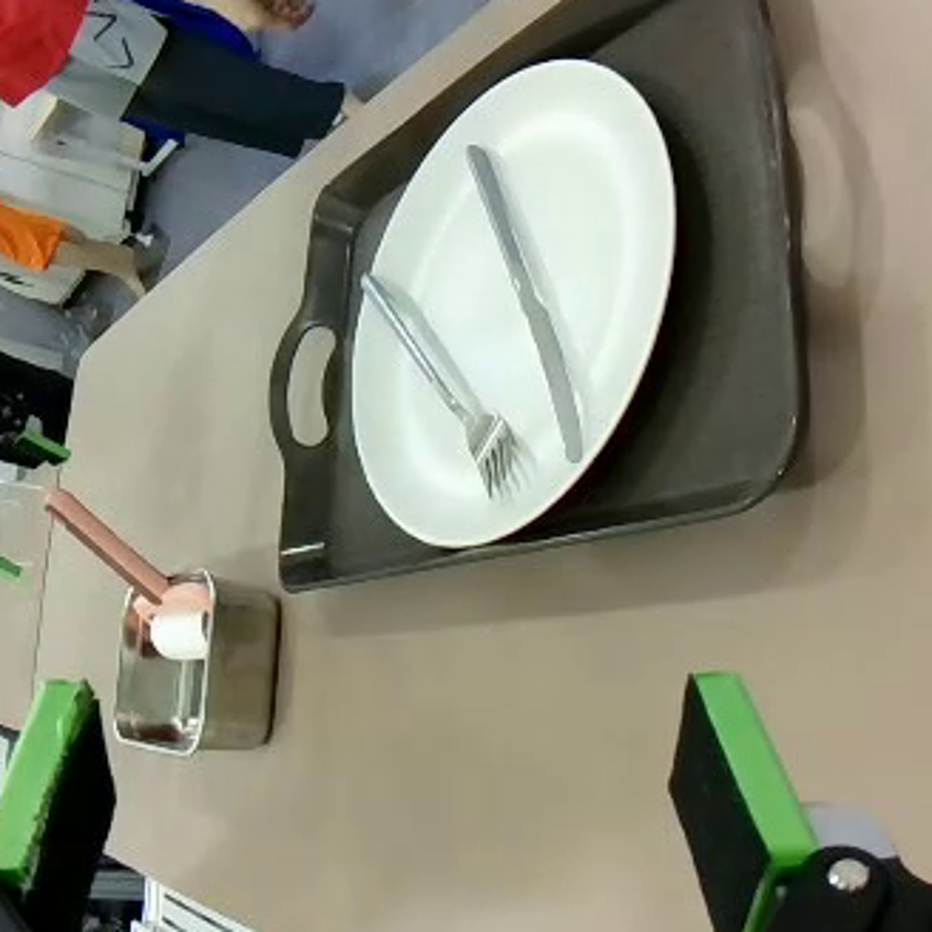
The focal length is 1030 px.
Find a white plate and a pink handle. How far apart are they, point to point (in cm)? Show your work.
White plate: pixel (572, 140), depth ~ 50.4 cm
Pink handle: pixel (61, 504), depth ~ 69.7 cm
Gap in the image plane ~ 38.4 cm
Depth gap = 69.7 - 50.4 = 19.3 cm
Distance = sqrt(gap in the image plane**2 + depth gap**2) = sqrt(38.4**2 + 19.3**2) = 43.0 cm
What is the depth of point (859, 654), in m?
0.331
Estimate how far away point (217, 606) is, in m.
0.650
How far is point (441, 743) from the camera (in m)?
0.513
